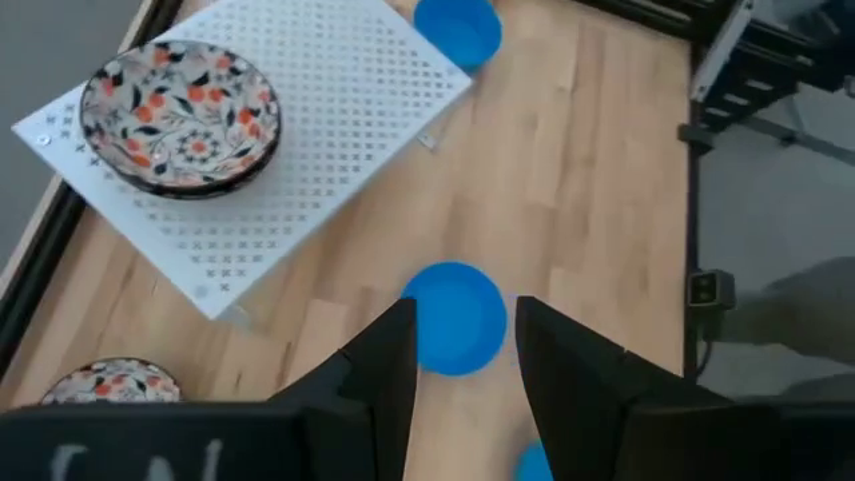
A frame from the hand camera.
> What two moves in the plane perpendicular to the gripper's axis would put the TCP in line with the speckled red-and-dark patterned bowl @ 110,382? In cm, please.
You'd move 30.7cm left and 19.9cm down.
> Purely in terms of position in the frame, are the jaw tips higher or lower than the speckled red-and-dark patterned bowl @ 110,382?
In the frame, the jaw tips appear higher than the speckled red-and-dark patterned bowl @ 110,382.
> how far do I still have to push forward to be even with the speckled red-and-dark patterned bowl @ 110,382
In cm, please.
Still 23.0cm.
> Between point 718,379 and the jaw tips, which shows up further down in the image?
In the image, point 718,379 appears further down.
